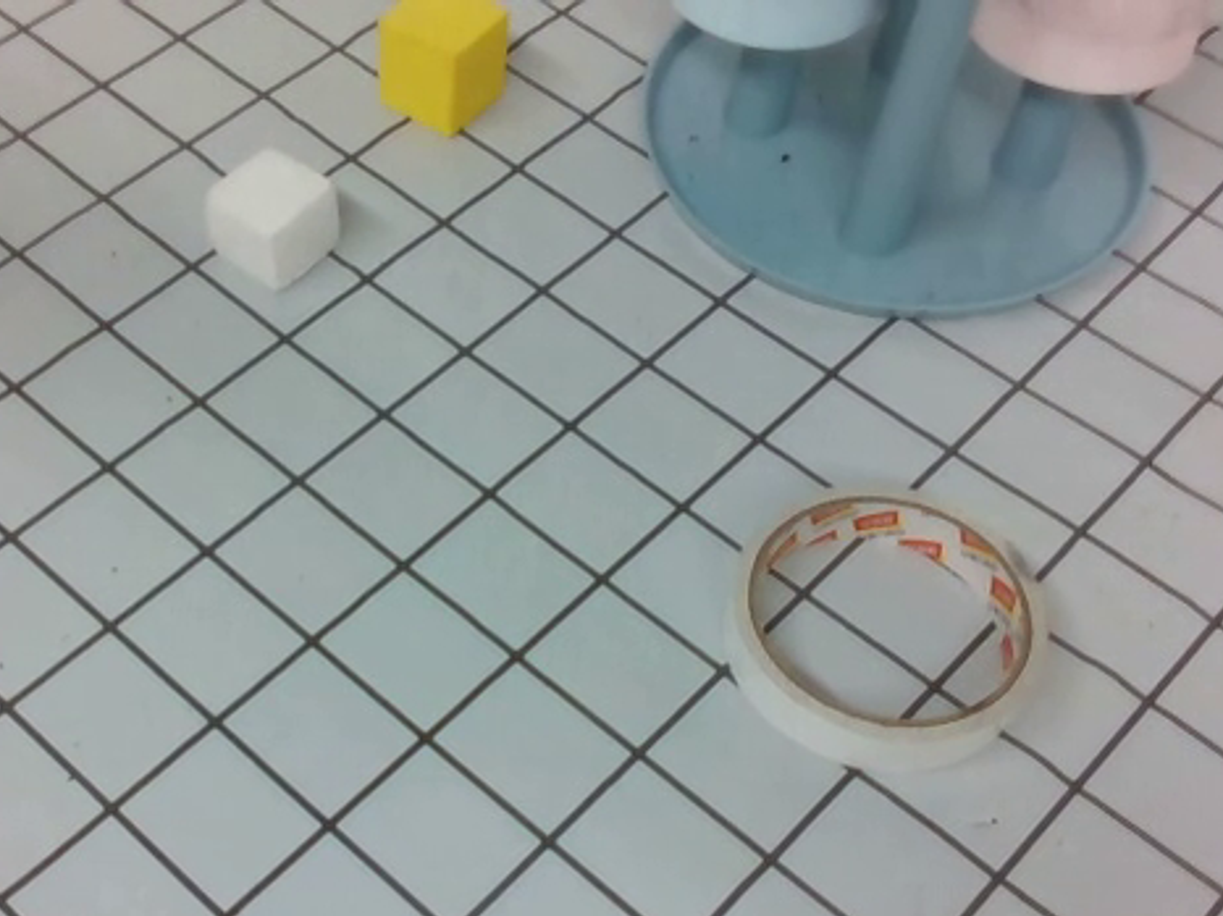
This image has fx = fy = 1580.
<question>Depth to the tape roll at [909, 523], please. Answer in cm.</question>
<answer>50.7 cm</answer>
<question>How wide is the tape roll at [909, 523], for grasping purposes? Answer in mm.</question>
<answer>89 mm</answer>
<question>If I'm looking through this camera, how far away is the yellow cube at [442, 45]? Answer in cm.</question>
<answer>58.7 cm</answer>
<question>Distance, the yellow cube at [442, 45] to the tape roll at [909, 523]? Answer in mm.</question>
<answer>247 mm</answer>
